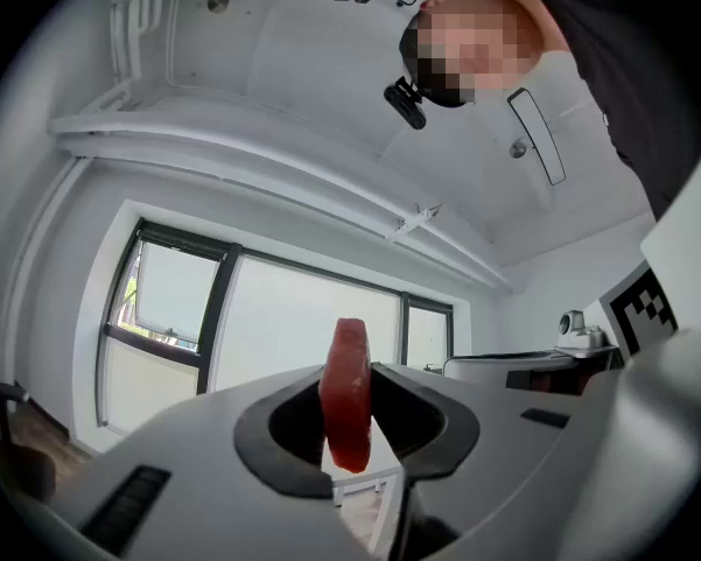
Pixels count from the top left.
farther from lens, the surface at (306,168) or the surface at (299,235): The surface at (299,235)
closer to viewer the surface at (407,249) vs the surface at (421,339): The surface at (407,249)
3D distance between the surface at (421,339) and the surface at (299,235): 1676 mm
